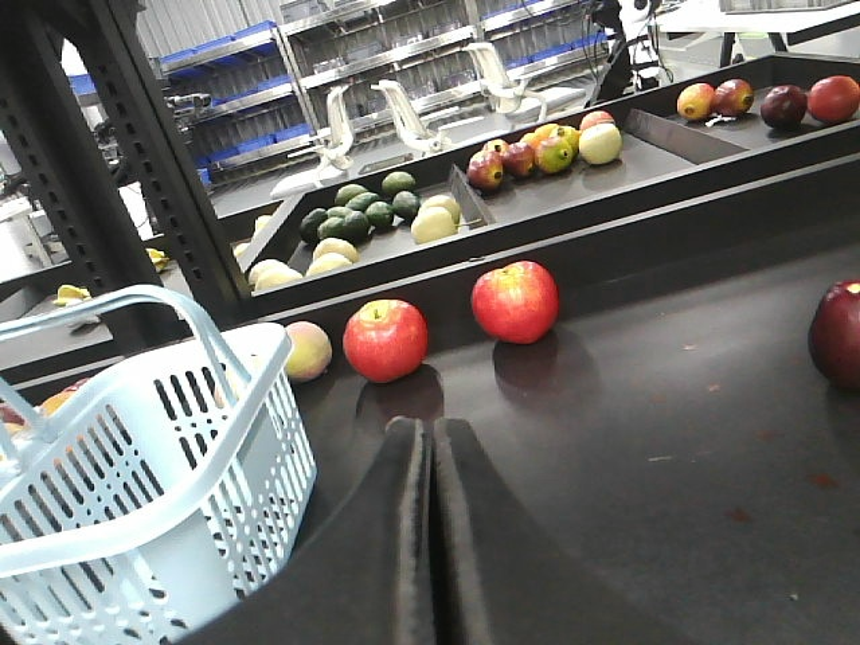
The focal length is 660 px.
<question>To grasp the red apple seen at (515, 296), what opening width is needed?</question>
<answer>0.096 m</answer>
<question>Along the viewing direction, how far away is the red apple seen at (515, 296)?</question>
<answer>0.720 m</answer>
